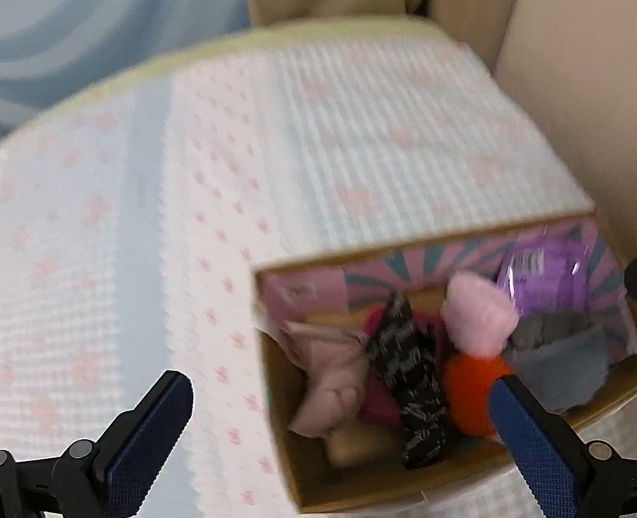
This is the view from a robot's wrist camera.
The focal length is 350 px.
Of the surface at 292,371 and the surface at 106,440, the lower depth value goes to the surface at 106,440.
Looking through the camera, the surface at 251,174 is about 0.400 m away.
Seen from the camera, the surface at 474,114 lies at a depth of 0.428 m.
Seen from the camera, the surface at 335,444 lies at a depth of 0.256 m.
The surface at 338,447 sits 0.254 m from the camera.
The distance between the lens and the surface at 343,482 is 0.227 m.
The actual distance between the surface at 106,440 and the surface at 474,114 is close to 0.513 m.
